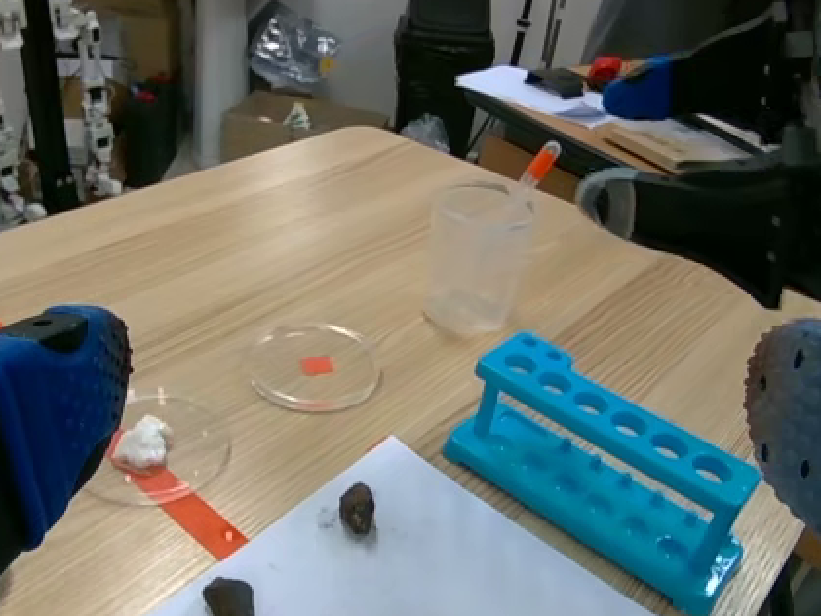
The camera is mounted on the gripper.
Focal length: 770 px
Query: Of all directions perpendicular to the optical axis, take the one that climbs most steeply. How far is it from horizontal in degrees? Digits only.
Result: 58
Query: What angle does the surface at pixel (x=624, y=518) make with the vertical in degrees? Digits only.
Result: 87
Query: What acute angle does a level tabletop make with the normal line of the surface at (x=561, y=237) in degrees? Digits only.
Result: 90
